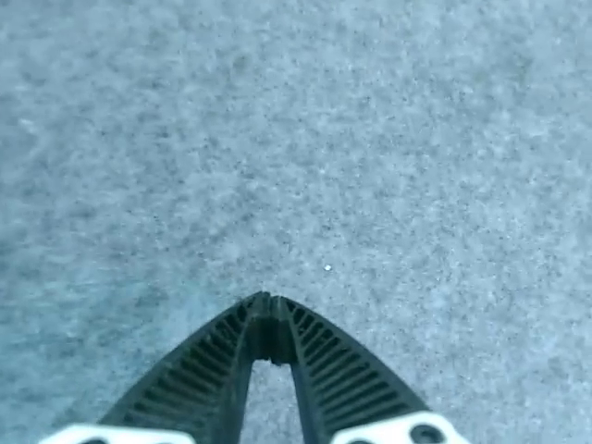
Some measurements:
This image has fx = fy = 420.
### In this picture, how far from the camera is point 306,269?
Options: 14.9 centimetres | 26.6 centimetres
14.9 centimetres

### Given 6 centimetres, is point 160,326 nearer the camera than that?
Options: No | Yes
No

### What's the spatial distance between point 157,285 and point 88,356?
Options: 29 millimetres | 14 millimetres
29 millimetres

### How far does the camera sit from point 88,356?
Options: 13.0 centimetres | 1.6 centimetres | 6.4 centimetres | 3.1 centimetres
13.0 centimetres

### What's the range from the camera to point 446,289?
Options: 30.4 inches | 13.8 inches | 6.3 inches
6.3 inches

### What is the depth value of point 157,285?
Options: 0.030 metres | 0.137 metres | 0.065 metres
0.137 metres

